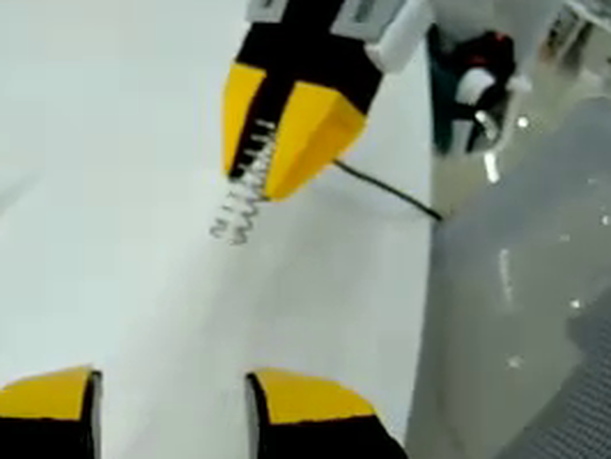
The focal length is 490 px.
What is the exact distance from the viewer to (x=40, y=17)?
1.343 ft

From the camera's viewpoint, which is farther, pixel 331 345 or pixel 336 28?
pixel 331 345

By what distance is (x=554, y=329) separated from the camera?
24.4cm

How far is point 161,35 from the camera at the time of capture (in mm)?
455

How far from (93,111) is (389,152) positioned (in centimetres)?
24.9

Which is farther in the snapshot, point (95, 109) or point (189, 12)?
point (189, 12)

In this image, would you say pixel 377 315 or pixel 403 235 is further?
pixel 403 235

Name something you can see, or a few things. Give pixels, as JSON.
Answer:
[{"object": "pins", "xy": [244, 203]}]

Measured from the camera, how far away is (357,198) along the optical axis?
0.35m

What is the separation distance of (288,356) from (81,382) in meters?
0.15

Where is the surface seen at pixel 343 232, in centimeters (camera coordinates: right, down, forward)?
(2.5, 0.3, 32.1)

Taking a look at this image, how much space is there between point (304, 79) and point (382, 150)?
0.25 metres

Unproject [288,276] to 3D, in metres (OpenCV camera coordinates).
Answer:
(-0.009, 0.027, 0.278)

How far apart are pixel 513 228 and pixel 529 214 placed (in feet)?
0.05

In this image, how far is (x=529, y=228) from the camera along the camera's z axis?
295mm

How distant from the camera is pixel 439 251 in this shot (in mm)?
352

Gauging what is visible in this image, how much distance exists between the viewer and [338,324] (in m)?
0.27

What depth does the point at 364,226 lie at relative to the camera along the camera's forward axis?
334 millimetres
